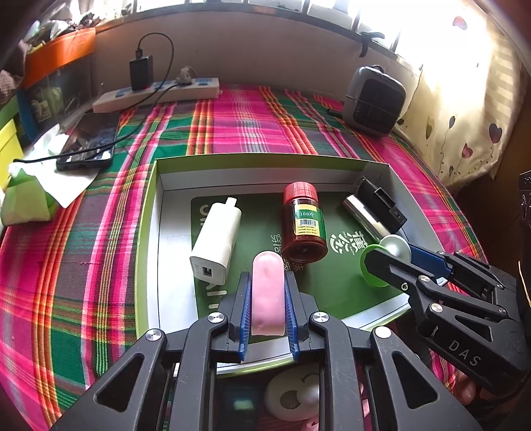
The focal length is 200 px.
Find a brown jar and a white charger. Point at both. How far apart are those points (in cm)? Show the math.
Brown jar: pixel (303, 223), depth ≈ 12.8 cm
White charger: pixel (214, 244), depth ≈ 10.4 cm
Gap in the image plane ≈ 5.1 cm
Depth gap = 12.8 - 10.4 = 2.4 cm
Straight-line distance = √(gap in the image plane² + depth gap²) = √(5.1² + 2.4²) = 5.6 cm
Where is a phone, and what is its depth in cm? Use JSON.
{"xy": [106, 123], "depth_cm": 20.2}
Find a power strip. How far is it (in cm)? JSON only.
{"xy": [201, 87], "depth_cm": 28.5}
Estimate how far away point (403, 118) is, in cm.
45.6
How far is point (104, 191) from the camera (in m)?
0.151
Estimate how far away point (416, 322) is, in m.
0.072
